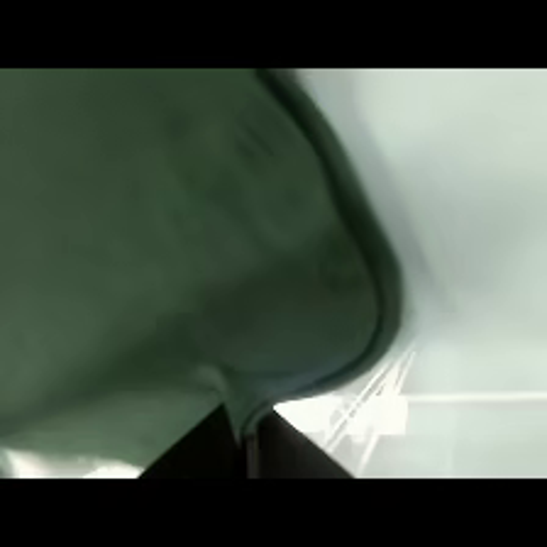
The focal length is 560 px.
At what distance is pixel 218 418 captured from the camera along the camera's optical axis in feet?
0.555

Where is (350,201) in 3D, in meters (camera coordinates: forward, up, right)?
(0.170, 0.031, 0.034)

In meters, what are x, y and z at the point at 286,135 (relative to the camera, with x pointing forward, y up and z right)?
(0.172, 0.052, 0.015)

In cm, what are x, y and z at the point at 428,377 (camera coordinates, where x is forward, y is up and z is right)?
(18.5, -2.4, 6.3)

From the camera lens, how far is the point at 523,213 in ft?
0.463

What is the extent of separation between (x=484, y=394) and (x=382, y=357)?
0.111 feet

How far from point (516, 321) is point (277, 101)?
9.4cm

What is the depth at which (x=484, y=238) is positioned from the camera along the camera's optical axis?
0.150 m

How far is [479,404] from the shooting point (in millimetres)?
179

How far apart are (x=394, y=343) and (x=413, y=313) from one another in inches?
0.54

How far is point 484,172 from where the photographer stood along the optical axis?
14.2cm

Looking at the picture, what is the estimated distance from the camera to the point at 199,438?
0.153 m

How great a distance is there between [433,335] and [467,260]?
30mm

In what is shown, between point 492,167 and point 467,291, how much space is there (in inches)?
1.48

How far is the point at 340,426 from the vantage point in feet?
0.728

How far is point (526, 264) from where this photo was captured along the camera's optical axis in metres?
0.148

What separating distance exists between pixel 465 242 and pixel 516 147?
29mm

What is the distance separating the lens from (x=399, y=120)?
0.484 ft
